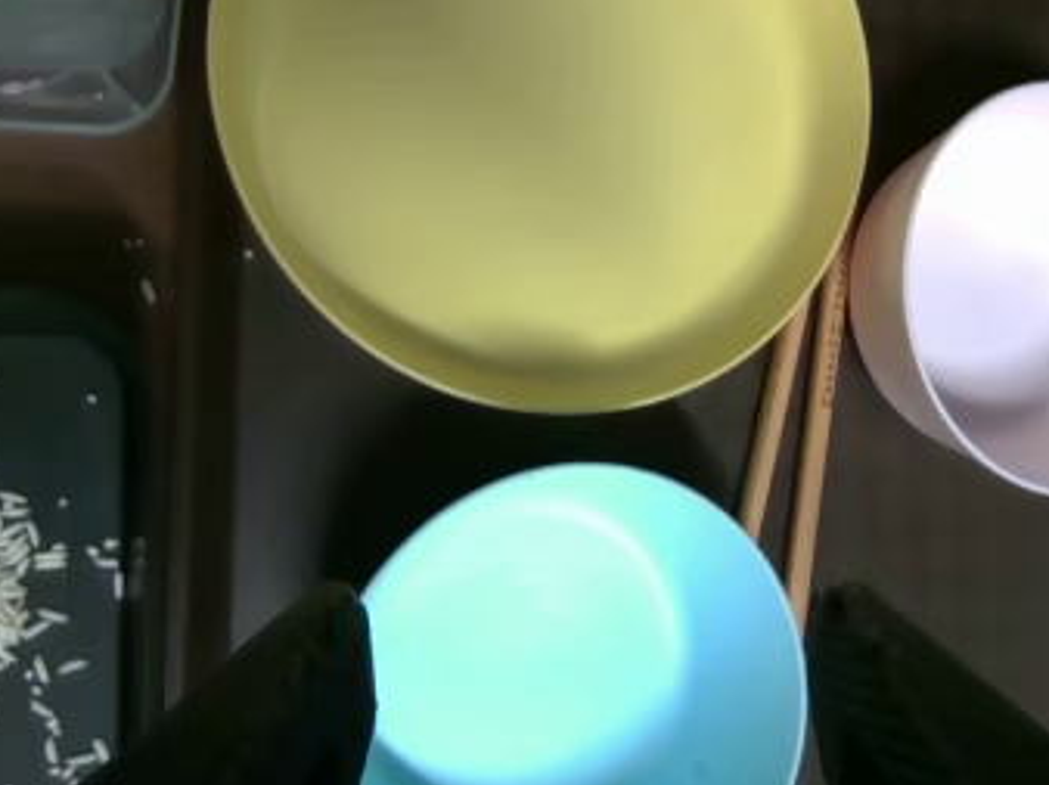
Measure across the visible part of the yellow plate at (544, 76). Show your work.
Physical size: about 18.2 cm
Edges: (212, 74), (867, 74)
Apparent size = 867 - 212 = 655 px
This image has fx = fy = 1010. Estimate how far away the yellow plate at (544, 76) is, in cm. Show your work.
Depth = focal length * physical size / apparent size = 1010 * 18.2 / 655 = 28.1 cm
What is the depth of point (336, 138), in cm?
26.6
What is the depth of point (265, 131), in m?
0.26
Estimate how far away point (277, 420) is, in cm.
25.9
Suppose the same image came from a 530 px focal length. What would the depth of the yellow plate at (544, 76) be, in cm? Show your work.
Depth = focal length * physical size / apparent size = 530 * 18.2 / 655 = 14.7 cm
